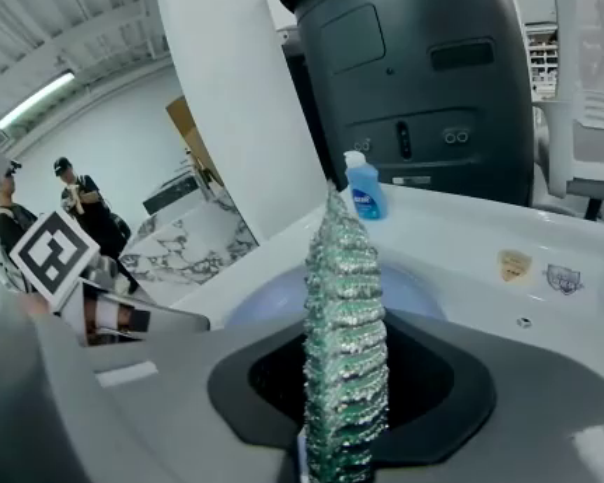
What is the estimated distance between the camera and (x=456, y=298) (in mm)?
180

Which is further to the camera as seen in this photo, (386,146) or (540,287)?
(386,146)

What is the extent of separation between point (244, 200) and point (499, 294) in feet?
1.688

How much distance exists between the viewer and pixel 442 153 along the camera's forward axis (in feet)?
1.152

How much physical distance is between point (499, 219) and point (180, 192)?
168.0cm

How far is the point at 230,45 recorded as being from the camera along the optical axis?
36.4 cm

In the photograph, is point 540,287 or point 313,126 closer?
point 540,287

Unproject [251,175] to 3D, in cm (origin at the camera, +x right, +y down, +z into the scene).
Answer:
(-12.5, -15.4, 50.2)

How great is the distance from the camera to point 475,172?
327 millimetres

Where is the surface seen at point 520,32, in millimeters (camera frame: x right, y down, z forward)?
(379, -384, 130)

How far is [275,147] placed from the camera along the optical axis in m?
0.503

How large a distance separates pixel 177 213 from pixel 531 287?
1225mm

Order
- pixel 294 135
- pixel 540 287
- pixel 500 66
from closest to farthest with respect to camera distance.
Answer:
pixel 540 287 → pixel 500 66 → pixel 294 135

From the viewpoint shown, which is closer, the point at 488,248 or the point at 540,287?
the point at 540,287

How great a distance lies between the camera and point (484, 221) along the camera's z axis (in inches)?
7.75

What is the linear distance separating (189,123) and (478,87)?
5.395ft

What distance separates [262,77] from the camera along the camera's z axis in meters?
0.424

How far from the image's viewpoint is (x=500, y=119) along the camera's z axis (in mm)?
235

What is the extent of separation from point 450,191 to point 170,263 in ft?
2.964

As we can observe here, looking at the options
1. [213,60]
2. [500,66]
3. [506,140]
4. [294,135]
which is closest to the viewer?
[500,66]

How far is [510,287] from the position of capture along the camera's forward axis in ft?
0.465

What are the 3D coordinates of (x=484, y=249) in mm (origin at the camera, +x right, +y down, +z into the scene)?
(200, 18, 182)

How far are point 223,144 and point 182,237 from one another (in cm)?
42.7
